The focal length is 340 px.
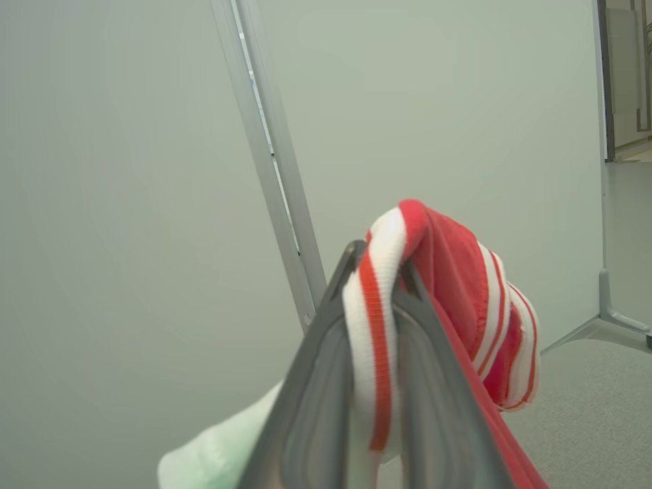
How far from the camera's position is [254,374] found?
0.669m

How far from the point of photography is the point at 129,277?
0.570 meters

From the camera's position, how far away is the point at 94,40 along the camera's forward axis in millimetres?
497

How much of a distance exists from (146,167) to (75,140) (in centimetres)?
9.7

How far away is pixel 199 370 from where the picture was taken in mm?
631

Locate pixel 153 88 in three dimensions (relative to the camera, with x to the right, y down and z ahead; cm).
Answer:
(-26.6, -24.2, 53.5)

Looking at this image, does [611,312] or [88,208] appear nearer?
[88,208]

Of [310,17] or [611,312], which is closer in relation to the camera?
[310,17]

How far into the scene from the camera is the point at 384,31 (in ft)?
2.121

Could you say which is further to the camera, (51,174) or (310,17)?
(310,17)

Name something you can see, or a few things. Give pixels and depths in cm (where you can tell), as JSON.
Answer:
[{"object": "pale wall panel", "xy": [440, 99], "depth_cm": 71.7}, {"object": "red-and-white striped band", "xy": [376, 325]}]

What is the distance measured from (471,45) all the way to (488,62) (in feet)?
0.208

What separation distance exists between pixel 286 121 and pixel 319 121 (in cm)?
6.5

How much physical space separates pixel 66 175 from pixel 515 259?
98.0 cm

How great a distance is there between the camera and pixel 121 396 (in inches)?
23.36

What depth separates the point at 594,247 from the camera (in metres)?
0.994

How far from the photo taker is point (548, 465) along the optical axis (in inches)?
16.02

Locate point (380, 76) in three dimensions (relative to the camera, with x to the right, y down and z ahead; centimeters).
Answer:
(11.1, -34.3, 66.2)
